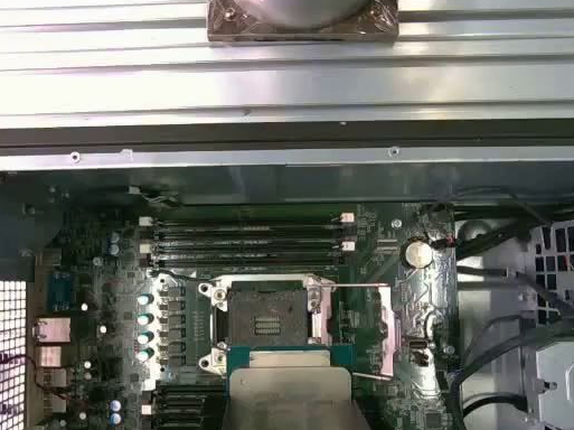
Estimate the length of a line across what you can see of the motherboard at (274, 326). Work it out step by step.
Actual size ≈ 30.2 cm
Endpoints: (36, 323), (457, 329)
Size in the image = √((457 - 36)² + (329 - 323)²) = 421 px
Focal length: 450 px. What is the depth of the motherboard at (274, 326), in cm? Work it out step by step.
Depth = focal length · actual size / size in the image = 450 · 30.2 / 421 = 32.3 cm
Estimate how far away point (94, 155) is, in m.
0.193
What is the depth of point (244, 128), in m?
0.191
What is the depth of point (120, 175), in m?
0.265
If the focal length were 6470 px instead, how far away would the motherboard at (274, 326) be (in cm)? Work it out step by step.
Depth = focal length · actual size / size in the image = 6470 · 30.2 / 421 = 464.1 cm
